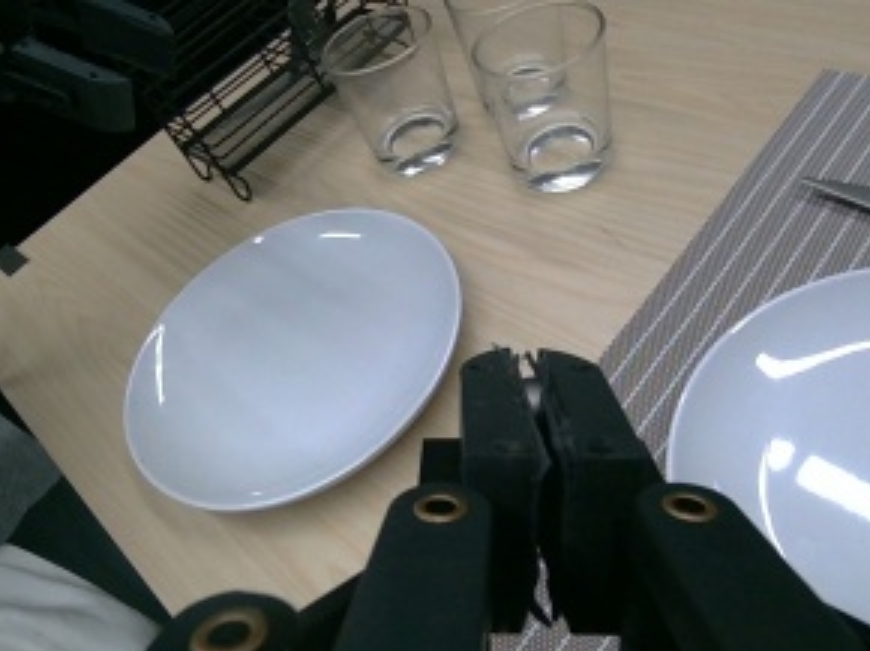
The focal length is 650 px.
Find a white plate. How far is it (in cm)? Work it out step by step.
Location: (298, 349)
Endpoints: (145, 470), (443, 247)
Apparent size = sqrt((443 - 145)^2 + (470 - 247)^2) = 372 px
Physical size ≈ 19.8 cm
Distance from the camera = focal length * physical size / apparent size = 650 * 19.8 / 372 = 34.6 cm
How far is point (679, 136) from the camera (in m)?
0.40
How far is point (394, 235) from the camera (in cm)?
39.3
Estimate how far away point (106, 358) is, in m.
0.44
